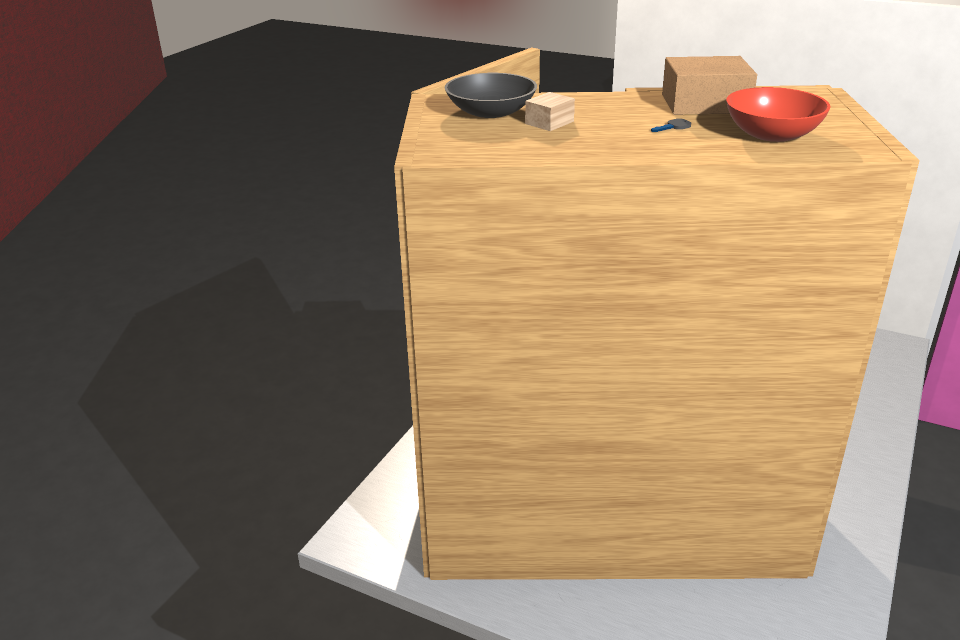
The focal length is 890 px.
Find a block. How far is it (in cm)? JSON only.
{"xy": [549, 111], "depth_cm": 92.5}
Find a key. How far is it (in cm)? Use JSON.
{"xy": [674, 125], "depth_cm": 93.4}
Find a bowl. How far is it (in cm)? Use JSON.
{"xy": [776, 108], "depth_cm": 94.1}
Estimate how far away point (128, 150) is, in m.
4.780
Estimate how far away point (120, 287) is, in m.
3.512
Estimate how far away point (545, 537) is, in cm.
111.3
